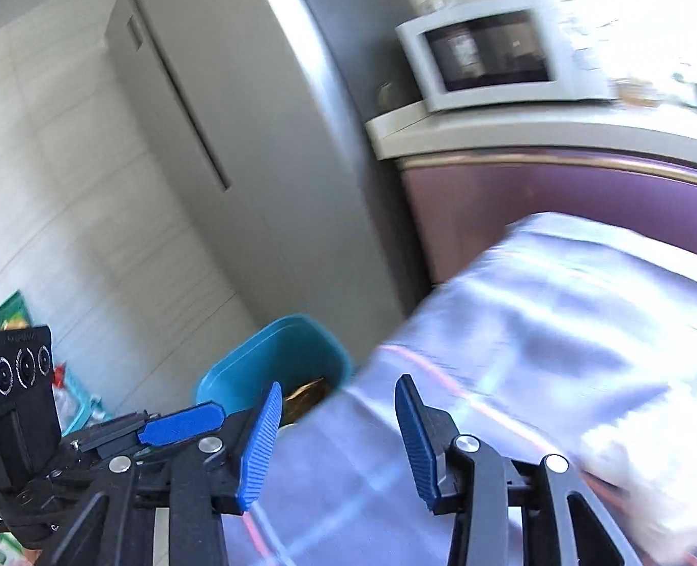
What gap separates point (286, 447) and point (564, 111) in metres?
0.651

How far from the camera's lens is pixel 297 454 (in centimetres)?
18.5

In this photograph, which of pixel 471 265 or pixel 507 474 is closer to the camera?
pixel 507 474

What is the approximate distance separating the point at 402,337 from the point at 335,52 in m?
0.584

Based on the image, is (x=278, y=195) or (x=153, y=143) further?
(x=153, y=143)

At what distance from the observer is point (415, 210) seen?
661 millimetres

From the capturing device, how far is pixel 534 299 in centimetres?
21.4

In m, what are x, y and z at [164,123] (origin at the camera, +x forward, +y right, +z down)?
(0.861, -0.638, -0.580)

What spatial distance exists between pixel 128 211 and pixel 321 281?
887 mm

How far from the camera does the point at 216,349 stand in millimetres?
1404

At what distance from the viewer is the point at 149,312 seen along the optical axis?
45.28 inches

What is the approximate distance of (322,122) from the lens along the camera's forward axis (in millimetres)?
532

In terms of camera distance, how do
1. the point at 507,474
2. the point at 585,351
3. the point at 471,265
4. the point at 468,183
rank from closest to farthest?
the point at 507,474 < the point at 585,351 < the point at 471,265 < the point at 468,183

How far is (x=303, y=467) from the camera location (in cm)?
17.5

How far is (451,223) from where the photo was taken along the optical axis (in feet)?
2.039

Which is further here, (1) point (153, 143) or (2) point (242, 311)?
(2) point (242, 311)

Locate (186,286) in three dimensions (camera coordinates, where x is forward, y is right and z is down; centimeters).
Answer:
(126.4, -72.0, 0.5)

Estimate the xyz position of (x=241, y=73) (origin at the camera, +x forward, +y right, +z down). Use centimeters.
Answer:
(54.8, -22.8, -46.8)

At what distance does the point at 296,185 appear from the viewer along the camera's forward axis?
2.289 feet

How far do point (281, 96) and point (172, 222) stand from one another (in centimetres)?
89.8

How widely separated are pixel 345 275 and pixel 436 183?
1.128ft

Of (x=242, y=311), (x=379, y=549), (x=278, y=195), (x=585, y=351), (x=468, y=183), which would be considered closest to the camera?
(x=379, y=549)

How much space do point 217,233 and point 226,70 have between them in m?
0.701
